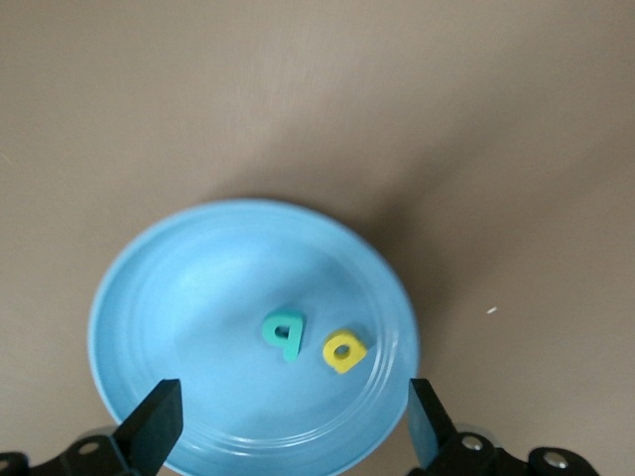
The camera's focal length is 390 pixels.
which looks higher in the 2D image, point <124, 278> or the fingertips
Point <124, 278> is higher in the 2D image.
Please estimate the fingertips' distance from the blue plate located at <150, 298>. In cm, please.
Looks like 12.4 centimeters.
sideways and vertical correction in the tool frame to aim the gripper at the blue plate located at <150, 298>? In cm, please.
Move the gripper 9.6 centimeters left and 2.0 centimeters up.
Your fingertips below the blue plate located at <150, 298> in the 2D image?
Yes.
